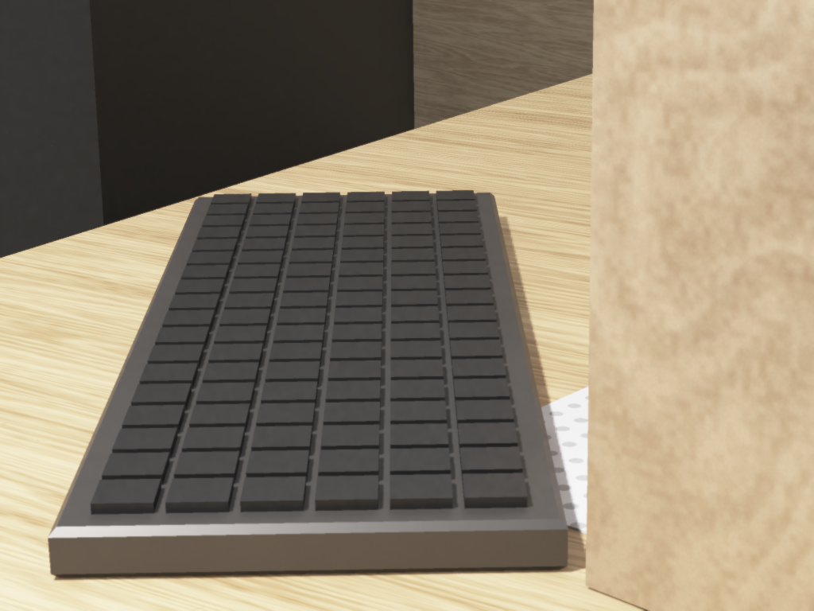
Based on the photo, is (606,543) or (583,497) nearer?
(606,543)

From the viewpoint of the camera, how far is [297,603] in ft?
1.492

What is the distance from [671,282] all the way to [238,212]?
370mm

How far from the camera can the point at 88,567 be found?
0.468 m

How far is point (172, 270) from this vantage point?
0.694 m

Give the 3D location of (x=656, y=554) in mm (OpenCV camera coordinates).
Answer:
(59, 59, 441)

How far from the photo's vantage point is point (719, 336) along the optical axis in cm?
41.3

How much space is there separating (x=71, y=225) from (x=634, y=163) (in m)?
1.341

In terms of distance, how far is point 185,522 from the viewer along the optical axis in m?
0.468

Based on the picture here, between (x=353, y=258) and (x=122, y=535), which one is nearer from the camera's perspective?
(x=122, y=535)

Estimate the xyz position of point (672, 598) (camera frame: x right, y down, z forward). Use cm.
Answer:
(6.3, 6.9, 44.0)

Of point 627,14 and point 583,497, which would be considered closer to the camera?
point 627,14

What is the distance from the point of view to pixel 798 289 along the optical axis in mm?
396

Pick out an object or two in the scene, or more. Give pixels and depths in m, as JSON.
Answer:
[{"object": "keyboard", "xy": [322, 402], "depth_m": 0.552}]

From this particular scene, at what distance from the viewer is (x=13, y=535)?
0.496 m

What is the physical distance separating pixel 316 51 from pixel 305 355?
388.7cm

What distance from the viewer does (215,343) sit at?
600 millimetres

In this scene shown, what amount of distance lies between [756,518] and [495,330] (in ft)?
0.656
